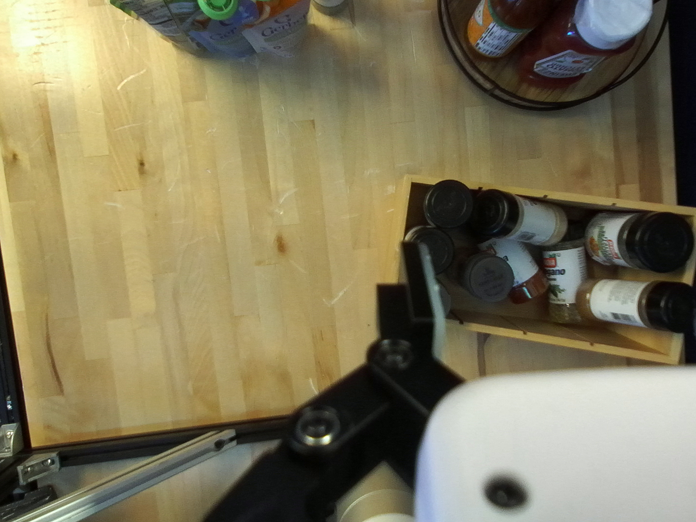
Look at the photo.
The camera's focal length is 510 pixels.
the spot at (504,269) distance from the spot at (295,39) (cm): 31.8
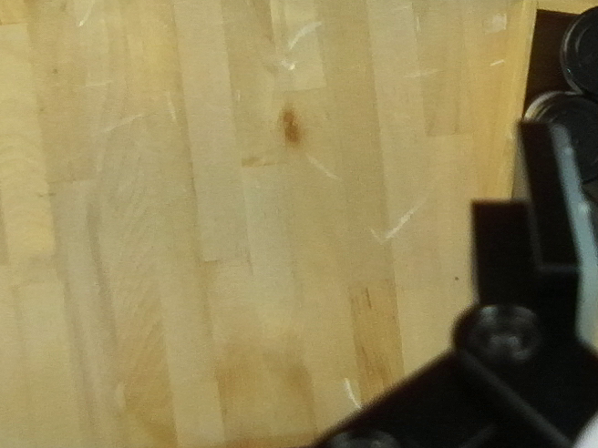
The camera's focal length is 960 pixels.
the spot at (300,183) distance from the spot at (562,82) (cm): 16.8
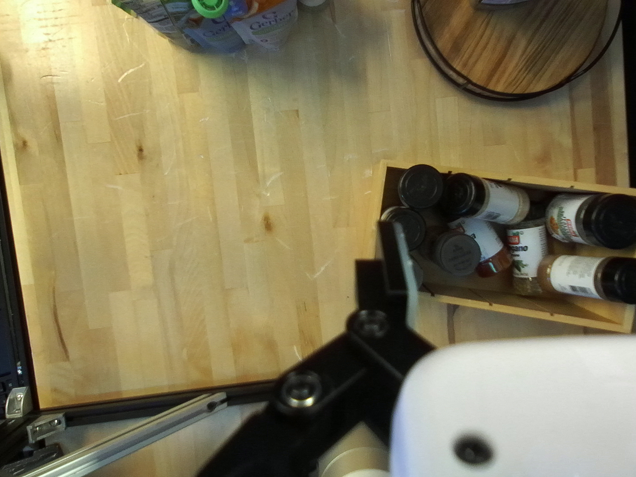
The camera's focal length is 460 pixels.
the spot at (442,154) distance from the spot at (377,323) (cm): 49.1
